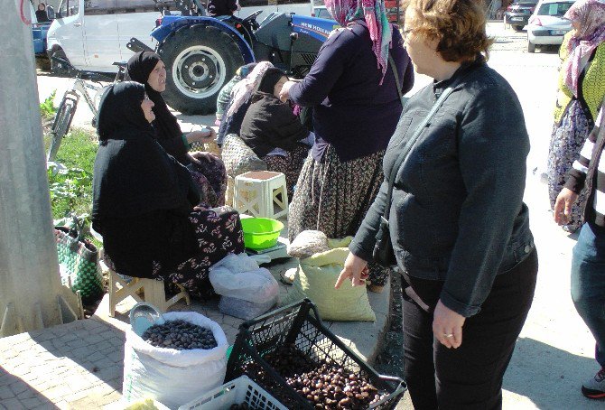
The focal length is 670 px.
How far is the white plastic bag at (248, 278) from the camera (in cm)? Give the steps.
Endpoints: (208, 272), (278, 286)
Real span: about 40.4 cm
Span in pixels = sqrt((278 - 208)^2 + (286 - 272)^2) = 71 px
Depth = focal length * real span / span in pixels = 670 * 40.4 / 71 = 381.2 cm
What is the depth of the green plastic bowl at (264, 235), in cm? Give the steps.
Endpoints: (241, 227), (283, 227)
Real span: about 28.5 cm
Span in pixels = 283 - 241 = 42 px
Depth = focal length * real span / span in pixels = 670 * 28.5 / 42 = 454.6 cm
